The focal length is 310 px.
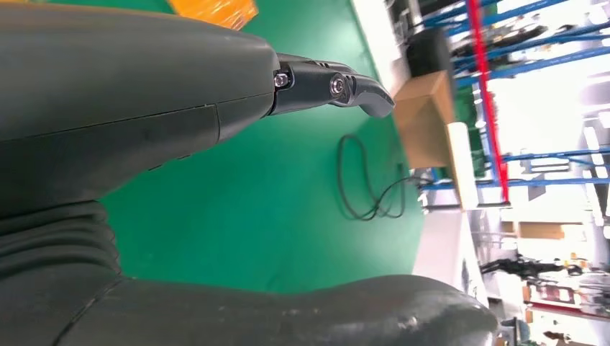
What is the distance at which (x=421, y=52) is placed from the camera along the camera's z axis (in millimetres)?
930
